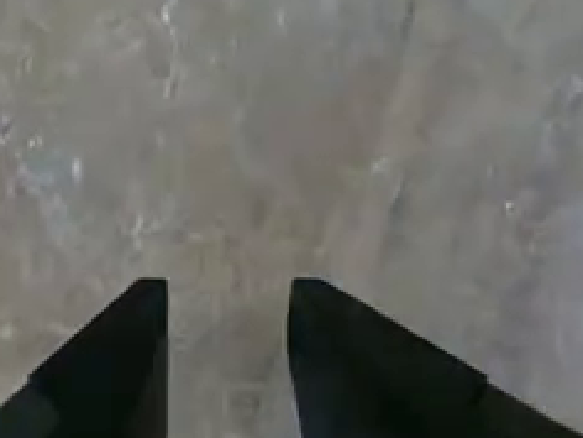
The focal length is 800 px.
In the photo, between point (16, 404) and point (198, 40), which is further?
point (198, 40)

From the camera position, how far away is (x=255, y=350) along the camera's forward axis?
0.13 meters

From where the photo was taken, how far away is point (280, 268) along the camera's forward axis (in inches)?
5.27

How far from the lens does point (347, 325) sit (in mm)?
92

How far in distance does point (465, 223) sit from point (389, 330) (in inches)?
2.28

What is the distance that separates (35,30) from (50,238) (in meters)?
0.03

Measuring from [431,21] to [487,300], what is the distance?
0.05 meters

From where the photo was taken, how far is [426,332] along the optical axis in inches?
5.62

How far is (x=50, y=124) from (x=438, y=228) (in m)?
0.07

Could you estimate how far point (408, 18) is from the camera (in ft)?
0.46

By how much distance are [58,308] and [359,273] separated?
5.0 cm

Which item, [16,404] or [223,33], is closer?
[16,404]

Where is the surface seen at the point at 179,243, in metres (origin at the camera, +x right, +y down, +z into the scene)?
(-0.018, 0.004, 0.128)

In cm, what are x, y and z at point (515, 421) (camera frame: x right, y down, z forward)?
(1.8, 1.7, 7.2)

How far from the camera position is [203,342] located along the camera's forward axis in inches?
5.12

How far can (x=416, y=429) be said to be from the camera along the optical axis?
0.07m

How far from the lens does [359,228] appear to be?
0.14 metres

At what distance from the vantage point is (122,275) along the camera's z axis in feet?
0.41

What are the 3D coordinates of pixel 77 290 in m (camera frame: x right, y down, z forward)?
(-0.034, 0.011, 0.123)
